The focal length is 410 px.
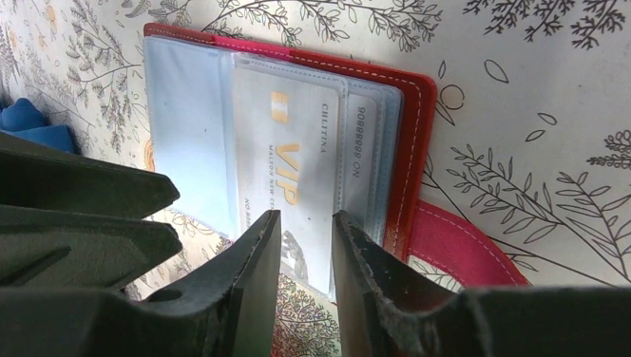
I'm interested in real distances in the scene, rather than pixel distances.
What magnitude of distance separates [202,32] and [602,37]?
15.2cm

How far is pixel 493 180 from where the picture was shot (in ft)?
0.40

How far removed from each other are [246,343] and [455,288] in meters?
0.09

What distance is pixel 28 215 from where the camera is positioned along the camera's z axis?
4.94 inches

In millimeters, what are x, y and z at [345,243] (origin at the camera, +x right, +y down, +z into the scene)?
(8, 17, 108)

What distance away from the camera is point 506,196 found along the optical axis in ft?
0.39

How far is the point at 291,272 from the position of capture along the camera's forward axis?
18.6 centimetres

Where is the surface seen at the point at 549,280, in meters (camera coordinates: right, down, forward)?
(0.067, 0.029, 0.119)

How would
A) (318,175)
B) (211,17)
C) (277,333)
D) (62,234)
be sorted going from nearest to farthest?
(62,234), (318,175), (211,17), (277,333)

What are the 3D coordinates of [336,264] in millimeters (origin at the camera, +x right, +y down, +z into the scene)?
(7, 28, 134)

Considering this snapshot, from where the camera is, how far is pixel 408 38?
4.84 inches

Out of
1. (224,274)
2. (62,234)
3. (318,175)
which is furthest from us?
(318,175)

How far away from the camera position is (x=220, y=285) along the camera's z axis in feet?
0.26

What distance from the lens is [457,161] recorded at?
0.13 metres

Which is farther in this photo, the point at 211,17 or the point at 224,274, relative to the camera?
the point at 211,17

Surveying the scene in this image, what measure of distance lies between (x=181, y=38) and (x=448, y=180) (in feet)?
0.46

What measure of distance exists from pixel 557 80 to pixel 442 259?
0.218 feet

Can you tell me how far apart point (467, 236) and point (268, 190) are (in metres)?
0.08

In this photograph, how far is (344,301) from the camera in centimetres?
10.7

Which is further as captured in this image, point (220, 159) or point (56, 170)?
point (220, 159)

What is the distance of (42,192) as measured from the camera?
15.7 cm

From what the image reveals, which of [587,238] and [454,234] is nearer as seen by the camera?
[587,238]

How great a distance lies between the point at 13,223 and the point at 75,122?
24.0cm
